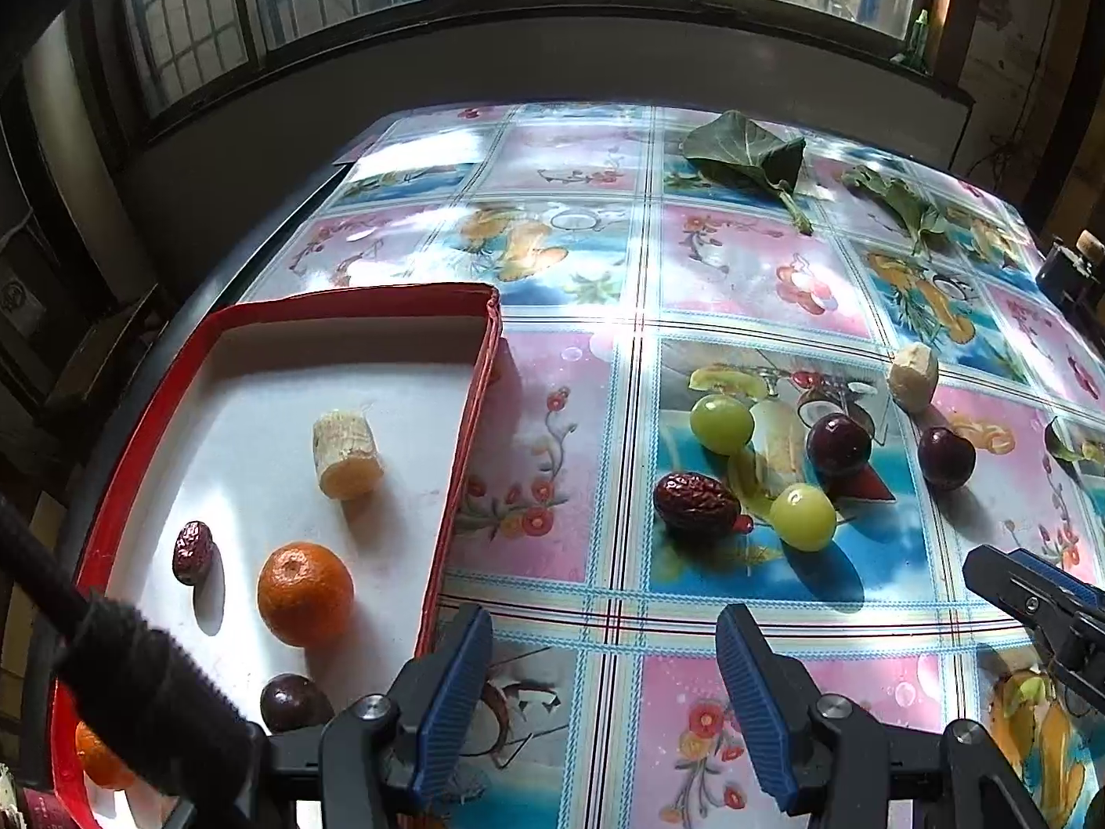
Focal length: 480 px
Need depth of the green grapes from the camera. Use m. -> 0.163
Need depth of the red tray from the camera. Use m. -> 0.159
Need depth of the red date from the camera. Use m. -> 0.167
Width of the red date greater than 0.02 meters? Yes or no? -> Yes
